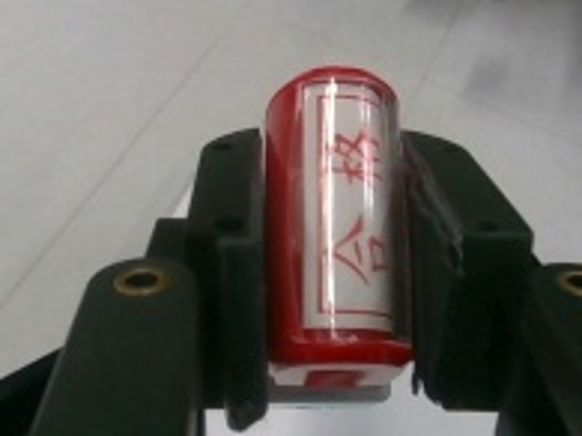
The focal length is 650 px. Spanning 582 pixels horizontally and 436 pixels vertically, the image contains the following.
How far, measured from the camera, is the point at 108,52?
0.930ft

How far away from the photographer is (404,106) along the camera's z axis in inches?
11.47

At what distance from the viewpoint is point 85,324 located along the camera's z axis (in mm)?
71

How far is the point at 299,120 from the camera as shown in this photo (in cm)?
10.6

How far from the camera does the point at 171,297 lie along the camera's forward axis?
7.6 centimetres

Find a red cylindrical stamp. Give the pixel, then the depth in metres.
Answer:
(335, 210), 0.099 metres

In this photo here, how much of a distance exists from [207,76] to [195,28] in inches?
1.23

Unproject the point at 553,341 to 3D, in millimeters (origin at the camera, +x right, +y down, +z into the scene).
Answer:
(29, 14, 70)

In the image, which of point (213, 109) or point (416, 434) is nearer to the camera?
point (416, 434)

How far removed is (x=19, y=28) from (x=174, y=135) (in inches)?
3.55

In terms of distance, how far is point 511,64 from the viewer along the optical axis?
1.050 ft

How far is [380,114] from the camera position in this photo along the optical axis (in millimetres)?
107

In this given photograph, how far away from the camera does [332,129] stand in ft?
0.341

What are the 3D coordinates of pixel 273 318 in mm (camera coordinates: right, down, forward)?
(-3, 15, 96)

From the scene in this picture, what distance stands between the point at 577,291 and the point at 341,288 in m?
0.032

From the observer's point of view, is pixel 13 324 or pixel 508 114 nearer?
pixel 13 324

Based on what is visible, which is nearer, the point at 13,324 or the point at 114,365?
the point at 114,365

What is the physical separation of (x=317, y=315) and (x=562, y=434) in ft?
0.117
